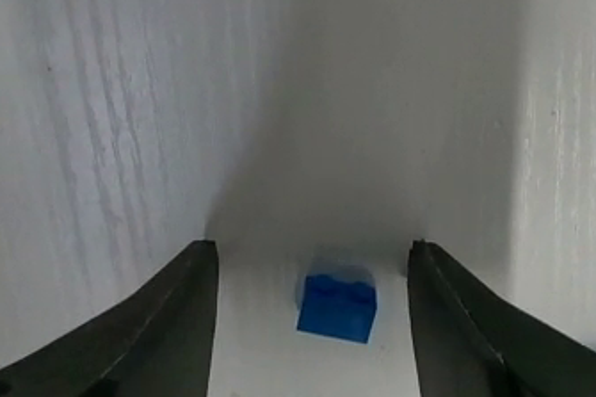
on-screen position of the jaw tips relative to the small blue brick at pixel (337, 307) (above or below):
above
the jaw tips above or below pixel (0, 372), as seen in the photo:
above
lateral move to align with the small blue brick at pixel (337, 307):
0.5 cm right
